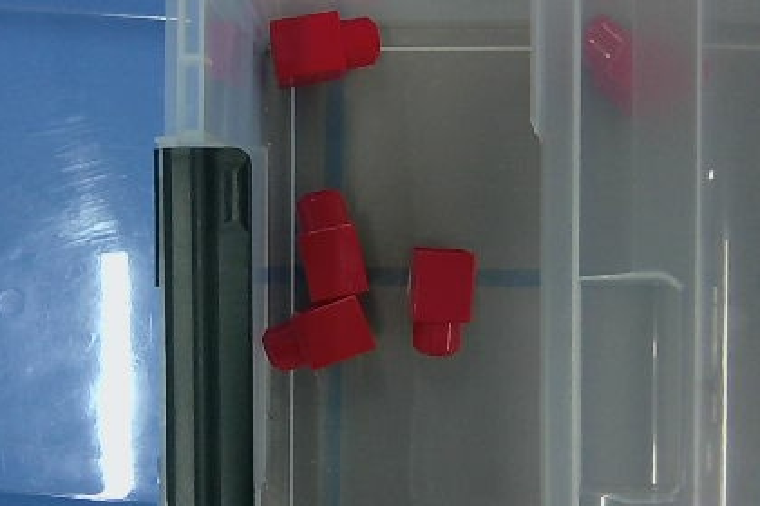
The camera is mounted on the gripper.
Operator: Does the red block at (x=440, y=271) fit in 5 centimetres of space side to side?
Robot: Yes
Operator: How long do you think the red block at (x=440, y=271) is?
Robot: 5.6 centimetres end to end.
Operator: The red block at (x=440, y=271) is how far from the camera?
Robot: That's 44.1 centimetres.
